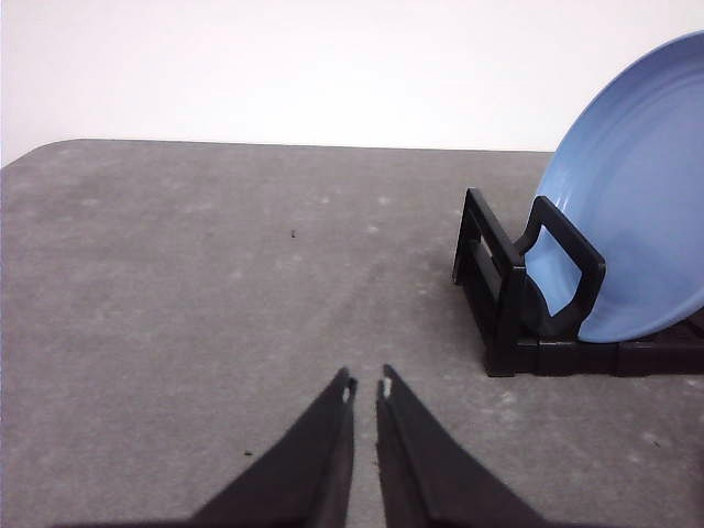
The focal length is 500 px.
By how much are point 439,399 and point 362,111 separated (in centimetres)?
50.7

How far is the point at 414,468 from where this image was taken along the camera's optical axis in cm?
8.1

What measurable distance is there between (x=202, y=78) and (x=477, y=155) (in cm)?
39.2

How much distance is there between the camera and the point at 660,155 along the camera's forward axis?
33.2 cm

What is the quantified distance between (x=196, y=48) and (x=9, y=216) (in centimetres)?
31.8

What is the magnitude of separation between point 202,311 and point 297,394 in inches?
4.32

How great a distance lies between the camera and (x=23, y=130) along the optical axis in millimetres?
703

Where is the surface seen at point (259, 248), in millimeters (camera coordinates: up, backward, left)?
(14, -445, 96)

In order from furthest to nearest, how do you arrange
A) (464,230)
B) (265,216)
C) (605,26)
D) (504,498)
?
(605,26) → (265,216) → (464,230) → (504,498)

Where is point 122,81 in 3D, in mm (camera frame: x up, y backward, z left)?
(244, -676, 328)

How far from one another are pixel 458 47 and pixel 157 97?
412 mm

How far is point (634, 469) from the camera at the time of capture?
0.257 meters

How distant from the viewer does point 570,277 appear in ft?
1.116

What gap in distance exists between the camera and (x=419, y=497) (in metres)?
0.073

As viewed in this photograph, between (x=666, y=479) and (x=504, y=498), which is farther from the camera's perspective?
(x=666, y=479)

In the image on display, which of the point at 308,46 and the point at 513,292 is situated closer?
the point at 513,292

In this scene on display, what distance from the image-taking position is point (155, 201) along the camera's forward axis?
52.5cm

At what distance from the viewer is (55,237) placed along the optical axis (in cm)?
44.8

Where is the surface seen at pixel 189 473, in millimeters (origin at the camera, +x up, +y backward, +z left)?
(-102, -243, 85)

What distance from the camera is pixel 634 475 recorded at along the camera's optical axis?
0.831 feet

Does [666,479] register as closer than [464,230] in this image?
Yes

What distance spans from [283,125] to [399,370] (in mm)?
495

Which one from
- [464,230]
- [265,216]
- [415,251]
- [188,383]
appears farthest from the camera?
[265,216]
